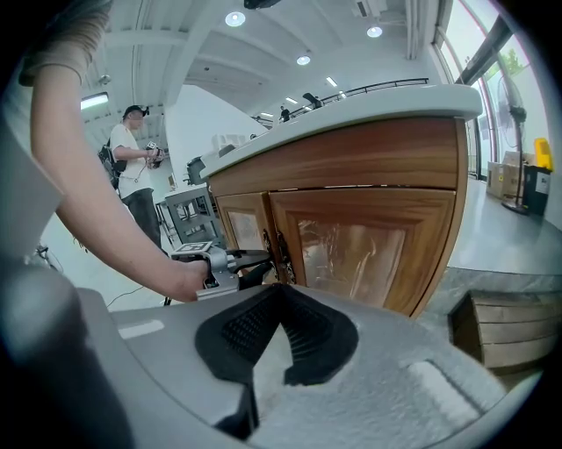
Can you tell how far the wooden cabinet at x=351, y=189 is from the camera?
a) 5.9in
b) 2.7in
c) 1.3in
a
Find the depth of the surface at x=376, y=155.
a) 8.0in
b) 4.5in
b
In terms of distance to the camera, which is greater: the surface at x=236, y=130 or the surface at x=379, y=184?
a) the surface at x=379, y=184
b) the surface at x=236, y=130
b
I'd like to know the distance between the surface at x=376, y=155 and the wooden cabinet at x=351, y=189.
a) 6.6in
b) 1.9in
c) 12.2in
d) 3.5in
b
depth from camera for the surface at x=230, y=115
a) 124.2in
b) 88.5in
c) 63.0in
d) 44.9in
a
